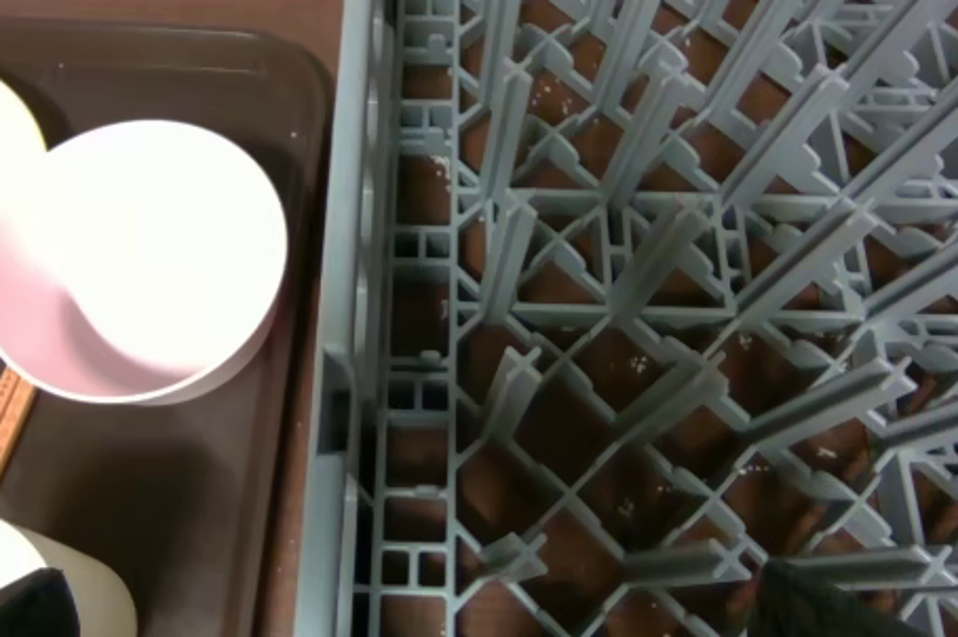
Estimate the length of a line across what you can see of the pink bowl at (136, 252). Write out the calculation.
Real size ≈ 11.0 cm
Edge pixels: (132, 123), (132, 401)
Size in pixels = 401 − 123 = 278 px
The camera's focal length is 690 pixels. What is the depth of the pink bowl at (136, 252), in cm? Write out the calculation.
Depth = focal length × real size / size in pixels = 690 × 11.0 / 278 = 27.3 cm
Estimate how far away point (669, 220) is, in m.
0.218
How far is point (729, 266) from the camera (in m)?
0.294
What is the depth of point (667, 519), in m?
0.264
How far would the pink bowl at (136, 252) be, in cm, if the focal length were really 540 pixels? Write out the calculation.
Depth = focal length × real size / size in pixels = 540 × 11.0 / 278 = 21.4 cm
